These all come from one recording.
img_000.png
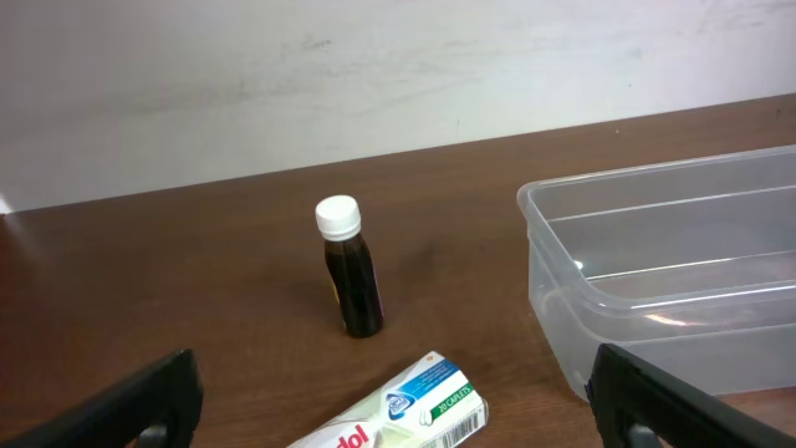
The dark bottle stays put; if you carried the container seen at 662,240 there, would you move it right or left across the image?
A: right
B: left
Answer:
B
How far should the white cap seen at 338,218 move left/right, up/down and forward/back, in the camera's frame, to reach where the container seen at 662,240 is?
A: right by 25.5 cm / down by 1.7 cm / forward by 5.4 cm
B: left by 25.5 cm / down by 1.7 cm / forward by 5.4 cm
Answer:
A
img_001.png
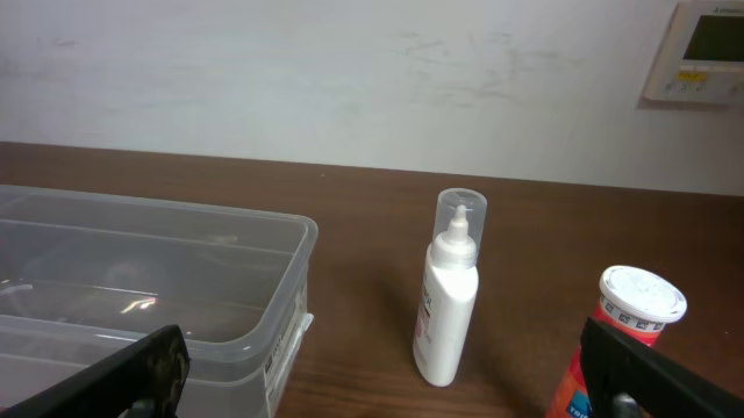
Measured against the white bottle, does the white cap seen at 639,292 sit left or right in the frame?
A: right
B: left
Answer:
A
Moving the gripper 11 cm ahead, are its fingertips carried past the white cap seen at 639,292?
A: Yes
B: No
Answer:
A
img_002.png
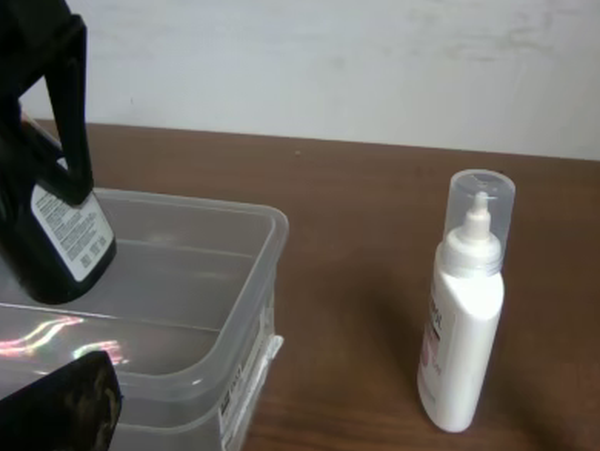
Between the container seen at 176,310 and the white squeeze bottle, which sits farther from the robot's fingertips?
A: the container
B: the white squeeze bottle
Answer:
A
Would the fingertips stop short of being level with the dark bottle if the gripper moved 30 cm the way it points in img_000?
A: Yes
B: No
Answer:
B
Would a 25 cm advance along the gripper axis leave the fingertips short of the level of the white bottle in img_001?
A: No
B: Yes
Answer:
A
